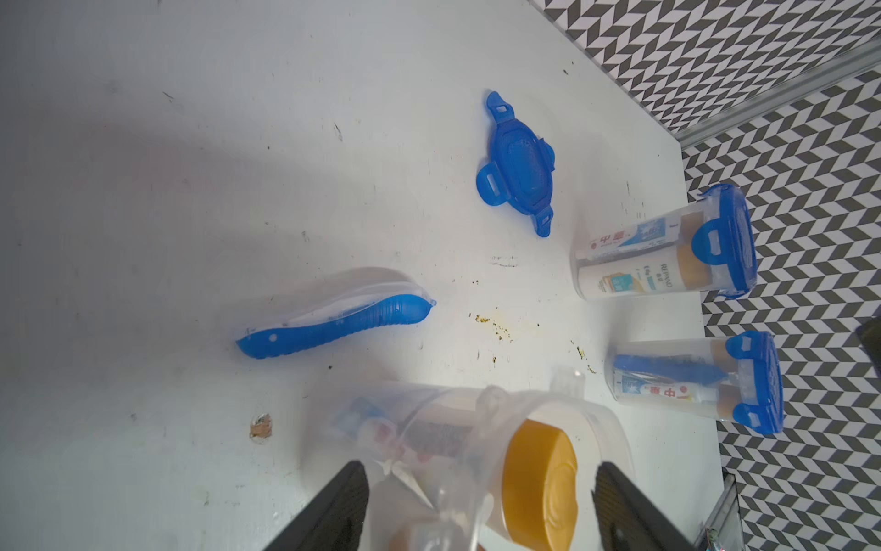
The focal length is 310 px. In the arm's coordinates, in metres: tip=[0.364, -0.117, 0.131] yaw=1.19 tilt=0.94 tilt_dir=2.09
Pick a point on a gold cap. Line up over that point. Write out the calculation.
Gold cap: at (538, 481)
Spot straight below the gripper: (341, 421)
Gap right in the picture ~ 0.021 m
Gap up in the picture ~ -0.004 m
Picture right, in the arm's axes = (cos(yaw), sin(yaw)) = (cos(1.19), sin(1.19)) = (0.372, 0.928)
Picture up, in the arm's axes = (-sin(yaw), cos(yaw)) = (-0.928, 0.372)
Move = gap right * picture right + gap up * picture up = 0.021 * (0.372, 0.928) + (-0.004) * (-0.928, 0.372) = (0.012, 0.018) m
Target = tip + move = (0.364, -0.117) + (0.012, 0.018) = (0.376, -0.099) m
Distance to move = sqrt(0.012**2 + 0.018**2) = 0.022 m
Lined up already (within 0.02 m)? 0.022 >= 0.02, so no
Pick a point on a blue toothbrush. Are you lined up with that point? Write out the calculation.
Blue toothbrush: at (333, 323)
Spot straight below the gripper: (341, 421)
Gap right in the picture ~ -0.013 m
Gap up in the picture ~ 0.052 m
Picture right, in the arm's axes = (cos(yaw), sin(yaw)) = (cos(1.19), sin(1.19)) = (0.372, 0.928)
Picture up, in the arm's axes = (-sin(yaw), cos(yaw)) = (-0.928, 0.372)
Move = gap right * picture right + gap up * picture up = -0.013 * (0.372, 0.928) + 0.052 * (-0.928, 0.372) = (-0.053, 0.007) m
Target = tip + move = (0.364, -0.117) + (-0.053, 0.007) = (0.311, -0.110) m
Distance to move = sqrt((-0.053)**2 + 0.007**2) = 0.053 m
Lined up (within 0.02 m)? 0.053 >= 0.02, so no
